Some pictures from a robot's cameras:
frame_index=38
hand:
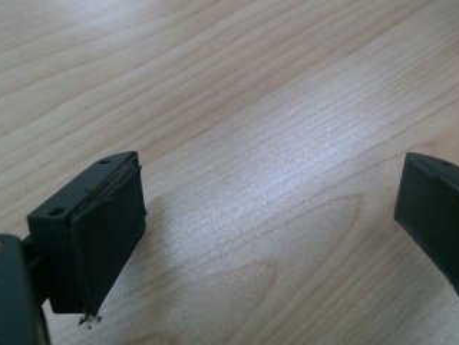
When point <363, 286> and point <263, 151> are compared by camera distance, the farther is point <263, 151>.
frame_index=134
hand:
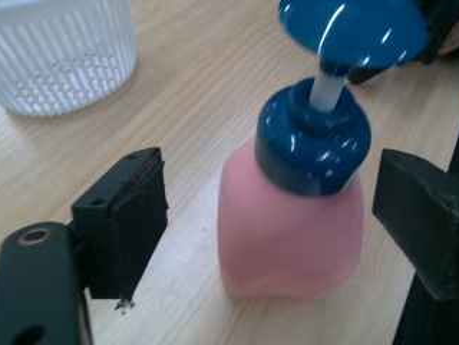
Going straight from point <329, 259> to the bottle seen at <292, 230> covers 2.6 cm.
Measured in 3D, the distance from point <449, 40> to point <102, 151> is 30.9 cm.
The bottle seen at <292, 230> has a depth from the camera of 12.2 cm.
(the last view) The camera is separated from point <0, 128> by 26.5 cm.
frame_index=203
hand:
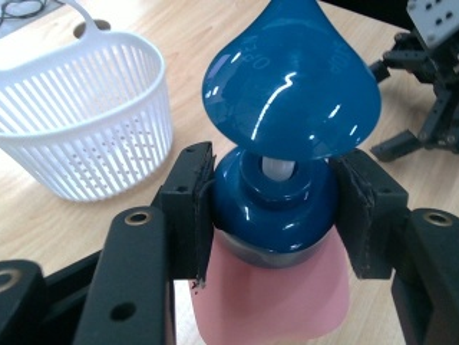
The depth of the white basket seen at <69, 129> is 20.5 cm.
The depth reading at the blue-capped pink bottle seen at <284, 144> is 6.0 cm.
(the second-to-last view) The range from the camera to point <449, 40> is 25.8 cm.
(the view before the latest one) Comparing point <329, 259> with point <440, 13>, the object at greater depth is point <440, 13>.
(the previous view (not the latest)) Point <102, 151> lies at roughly 25.3 cm from the camera.
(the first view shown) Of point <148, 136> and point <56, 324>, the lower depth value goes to point <56, 324>.
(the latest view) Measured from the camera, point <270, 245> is 8.1 cm away.
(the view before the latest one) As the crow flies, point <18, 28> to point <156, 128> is 10.9 cm.
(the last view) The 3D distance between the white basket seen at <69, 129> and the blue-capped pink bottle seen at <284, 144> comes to 18.4 cm.
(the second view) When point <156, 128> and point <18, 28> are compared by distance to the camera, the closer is point <18, 28>.
